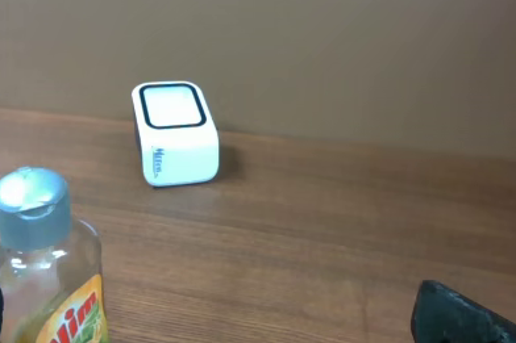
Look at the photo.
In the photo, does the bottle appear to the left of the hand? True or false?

true

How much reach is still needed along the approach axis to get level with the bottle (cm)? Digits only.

7.6

